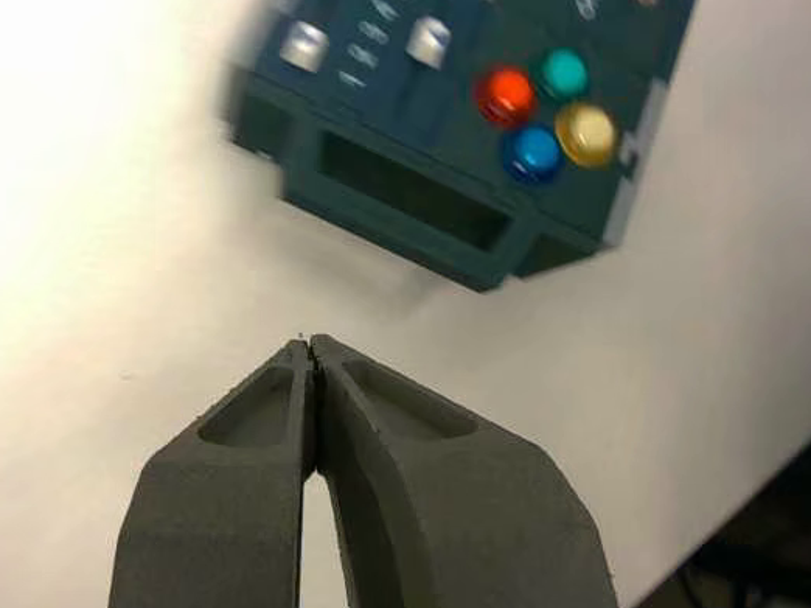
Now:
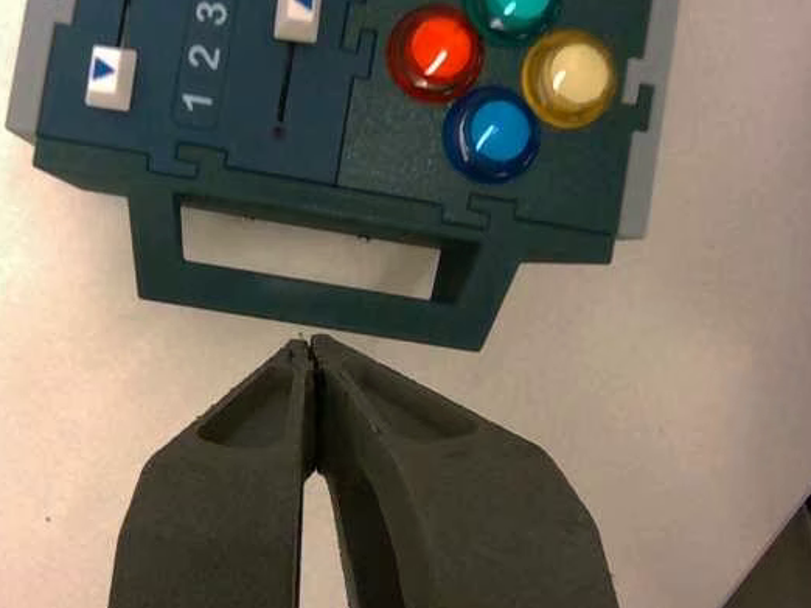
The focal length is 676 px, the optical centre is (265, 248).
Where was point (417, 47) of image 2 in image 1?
[496, 87]
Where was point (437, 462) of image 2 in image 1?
on the gripper
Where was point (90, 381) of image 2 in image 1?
[191, 281]
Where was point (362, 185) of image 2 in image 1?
[444, 160]
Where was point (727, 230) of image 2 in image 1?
[676, 307]
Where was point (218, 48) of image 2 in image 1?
[369, 52]
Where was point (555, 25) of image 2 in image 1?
[583, 100]
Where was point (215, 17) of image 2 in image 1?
[373, 35]
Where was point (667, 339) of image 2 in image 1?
[621, 374]
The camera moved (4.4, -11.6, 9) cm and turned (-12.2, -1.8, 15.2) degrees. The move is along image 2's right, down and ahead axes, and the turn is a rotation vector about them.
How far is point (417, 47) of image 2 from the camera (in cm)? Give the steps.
In image 1: (496, 87)
Lens distortion: small
Corrected for the turn = (496, 87) rotated by (12.2, 1.8, -15.2) degrees = (466, -143)
Parallax in y = -143 - 47 = -190 px
Pixels from centre = -143 - 248 = -391 px
Depth = (focal length × move down - pixels from centre × move ahead) / parallax = (676 × (-11.6) - (-391) × 9) / (-190) = (-7841.6 - (-3519)) / (-190) = -4322.6 / (-190) = 22.8 cm
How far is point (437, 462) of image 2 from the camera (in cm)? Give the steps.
In image 1: it moves with the camera, so can't triangulate
Depth by eye ≈ 8.3 cm
